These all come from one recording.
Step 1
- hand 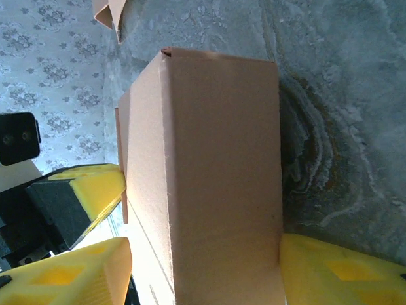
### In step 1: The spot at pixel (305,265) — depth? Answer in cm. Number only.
7.1

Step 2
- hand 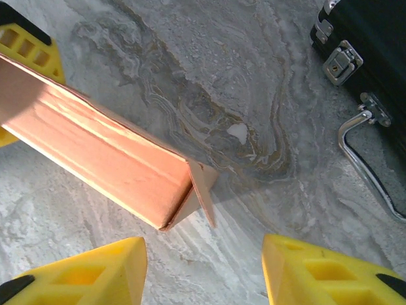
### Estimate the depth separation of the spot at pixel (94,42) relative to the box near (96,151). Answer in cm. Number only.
14.3

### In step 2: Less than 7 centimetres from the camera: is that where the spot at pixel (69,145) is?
no

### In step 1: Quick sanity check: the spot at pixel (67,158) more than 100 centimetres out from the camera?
no

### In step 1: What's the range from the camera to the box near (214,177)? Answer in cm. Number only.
8.1

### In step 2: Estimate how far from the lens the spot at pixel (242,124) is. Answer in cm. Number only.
25.3

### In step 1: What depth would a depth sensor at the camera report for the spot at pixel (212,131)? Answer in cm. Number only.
7.9

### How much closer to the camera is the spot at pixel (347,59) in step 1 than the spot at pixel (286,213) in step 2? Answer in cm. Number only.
15.0

